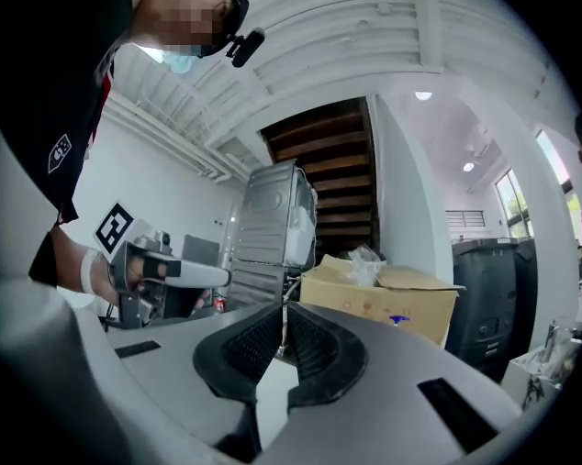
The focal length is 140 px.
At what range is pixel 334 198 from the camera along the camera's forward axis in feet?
6.703

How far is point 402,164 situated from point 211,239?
2.787m

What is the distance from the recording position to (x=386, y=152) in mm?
1184

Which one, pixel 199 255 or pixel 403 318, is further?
pixel 199 255

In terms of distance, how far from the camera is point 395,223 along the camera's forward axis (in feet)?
3.958

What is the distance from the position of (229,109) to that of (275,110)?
0.714m

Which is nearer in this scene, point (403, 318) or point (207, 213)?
point (403, 318)

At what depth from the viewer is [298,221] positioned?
1056 millimetres

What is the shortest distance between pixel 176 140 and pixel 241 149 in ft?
3.293

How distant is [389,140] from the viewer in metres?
0.993

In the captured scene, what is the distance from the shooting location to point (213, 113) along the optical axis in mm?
1374

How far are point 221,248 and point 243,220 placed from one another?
1683mm

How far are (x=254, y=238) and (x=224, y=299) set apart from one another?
31.31 inches

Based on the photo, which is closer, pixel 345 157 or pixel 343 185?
pixel 345 157

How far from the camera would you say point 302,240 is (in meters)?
1.013

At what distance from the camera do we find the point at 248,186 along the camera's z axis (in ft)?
4.008

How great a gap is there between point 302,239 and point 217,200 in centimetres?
217.4

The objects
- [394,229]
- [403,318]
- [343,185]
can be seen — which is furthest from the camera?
[343,185]

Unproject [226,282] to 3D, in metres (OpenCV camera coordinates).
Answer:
(-0.082, 0.063, 0.162)

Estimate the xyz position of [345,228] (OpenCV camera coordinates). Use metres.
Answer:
(0.951, -0.063, 2.321)

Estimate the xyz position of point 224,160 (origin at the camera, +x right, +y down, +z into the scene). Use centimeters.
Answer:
(-103.3, -112.7, 188.9)

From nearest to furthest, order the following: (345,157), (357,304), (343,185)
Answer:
(357,304) < (345,157) < (343,185)

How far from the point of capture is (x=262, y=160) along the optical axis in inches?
77.31
